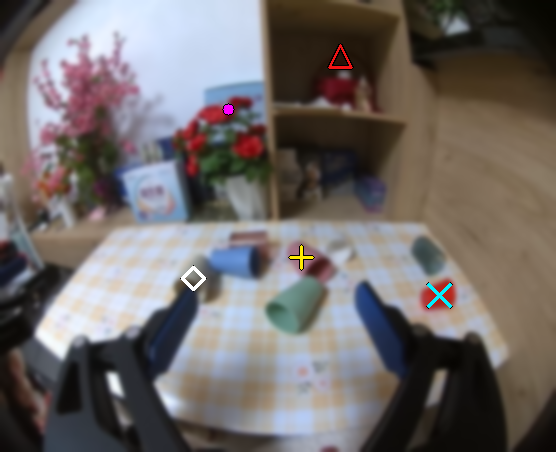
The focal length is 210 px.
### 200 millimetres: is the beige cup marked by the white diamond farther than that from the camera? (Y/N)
Y

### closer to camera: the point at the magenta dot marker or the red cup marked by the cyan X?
the red cup marked by the cyan X

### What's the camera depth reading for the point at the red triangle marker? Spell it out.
five hundred ninety-six millimetres

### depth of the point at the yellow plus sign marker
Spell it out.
four hundred fifty-seven millimetres

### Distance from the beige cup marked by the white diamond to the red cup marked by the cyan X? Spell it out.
five hundred nine millimetres

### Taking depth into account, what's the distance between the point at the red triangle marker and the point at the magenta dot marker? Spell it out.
five hundred twenty-seven millimetres

